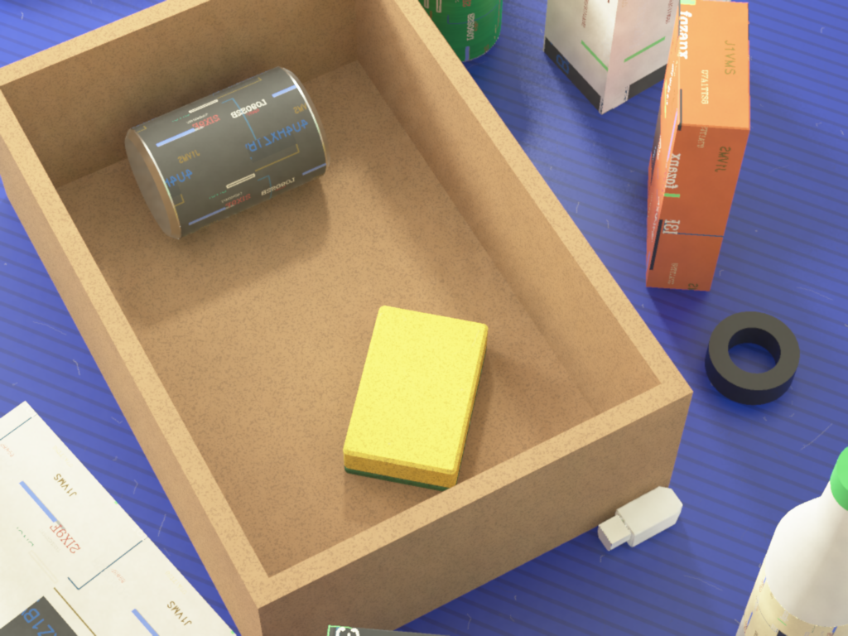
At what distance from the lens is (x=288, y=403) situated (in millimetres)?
1186

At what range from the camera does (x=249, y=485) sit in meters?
1.16

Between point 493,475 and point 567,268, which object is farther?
point 567,268

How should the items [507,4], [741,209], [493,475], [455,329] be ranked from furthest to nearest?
1. [507,4]
2. [741,209]
3. [455,329]
4. [493,475]

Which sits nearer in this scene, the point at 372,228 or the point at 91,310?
the point at 91,310

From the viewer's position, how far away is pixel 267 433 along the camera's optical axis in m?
1.18

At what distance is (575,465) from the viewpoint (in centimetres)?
105.7

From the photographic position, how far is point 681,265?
3.965ft

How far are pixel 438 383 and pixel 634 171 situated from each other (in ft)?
0.72

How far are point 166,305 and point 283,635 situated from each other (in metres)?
0.27

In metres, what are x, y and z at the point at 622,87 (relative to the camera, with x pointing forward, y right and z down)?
(1.289, 0.130, -0.151)

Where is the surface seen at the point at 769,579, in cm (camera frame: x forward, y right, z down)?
(100.2, 17.5, 13.3)

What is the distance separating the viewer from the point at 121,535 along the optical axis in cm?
114.3

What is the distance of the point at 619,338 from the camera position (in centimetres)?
109.1

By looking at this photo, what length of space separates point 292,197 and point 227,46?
0.341ft

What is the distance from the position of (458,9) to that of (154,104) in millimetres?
204

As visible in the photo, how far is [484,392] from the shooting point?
119.0 centimetres

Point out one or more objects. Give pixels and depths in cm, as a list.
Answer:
- box (697, 143): 110.1 cm
- plug (641, 518): 113.2 cm
